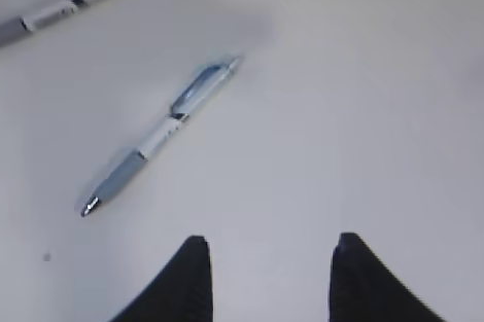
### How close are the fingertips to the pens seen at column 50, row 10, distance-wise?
10.8 inches

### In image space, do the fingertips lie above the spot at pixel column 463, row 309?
yes

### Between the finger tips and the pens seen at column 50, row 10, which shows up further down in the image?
the finger tips

